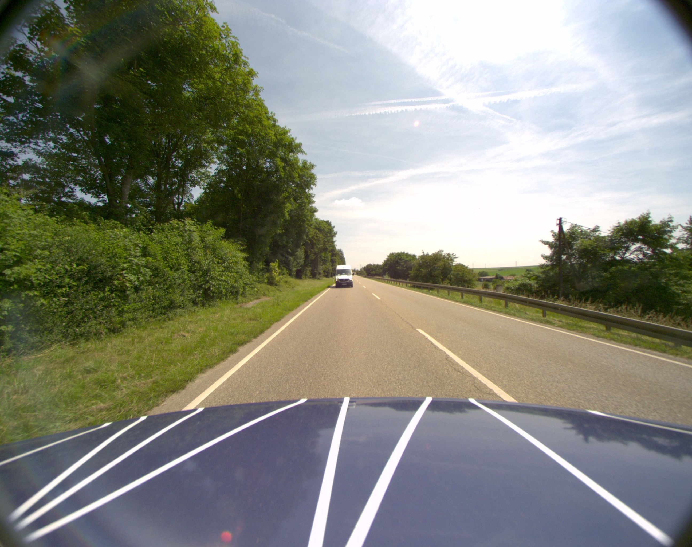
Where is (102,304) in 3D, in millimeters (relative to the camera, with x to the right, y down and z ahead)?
(-5908, 684, 5856)

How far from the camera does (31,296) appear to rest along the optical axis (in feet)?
14.8

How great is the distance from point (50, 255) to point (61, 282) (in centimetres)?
59

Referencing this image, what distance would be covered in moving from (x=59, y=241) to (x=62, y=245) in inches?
5.3

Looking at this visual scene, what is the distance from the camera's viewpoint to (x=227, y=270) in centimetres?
1221

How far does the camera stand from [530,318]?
28.2ft

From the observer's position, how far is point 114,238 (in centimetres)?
637

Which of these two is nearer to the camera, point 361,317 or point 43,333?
point 43,333

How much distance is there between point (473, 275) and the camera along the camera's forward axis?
23.7 m

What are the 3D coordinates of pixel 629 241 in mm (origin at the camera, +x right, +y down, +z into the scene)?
(25459, -3085, 21905)

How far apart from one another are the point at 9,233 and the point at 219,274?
6.80 m

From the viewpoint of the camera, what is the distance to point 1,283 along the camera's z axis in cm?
400

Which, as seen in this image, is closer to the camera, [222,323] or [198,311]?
[222,323]

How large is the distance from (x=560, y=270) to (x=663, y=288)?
6.56 metres

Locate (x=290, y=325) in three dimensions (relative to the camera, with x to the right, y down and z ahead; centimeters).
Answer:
(-191, 165, 814)

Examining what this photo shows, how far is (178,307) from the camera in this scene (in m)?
8.47

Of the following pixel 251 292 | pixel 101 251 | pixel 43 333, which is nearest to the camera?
pixel 43 333

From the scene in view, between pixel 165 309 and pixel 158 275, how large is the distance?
1.11 m

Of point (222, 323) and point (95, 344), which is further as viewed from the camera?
point (222, 323)

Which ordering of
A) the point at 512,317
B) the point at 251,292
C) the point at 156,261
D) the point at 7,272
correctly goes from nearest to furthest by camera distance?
1. the point at 7,272
2. the point at 156,261
3. the point at 512,317
4. the point at 251,292

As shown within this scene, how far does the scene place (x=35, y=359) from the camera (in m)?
4.60

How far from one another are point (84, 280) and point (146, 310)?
6.09 feet

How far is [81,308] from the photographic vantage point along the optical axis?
541cm
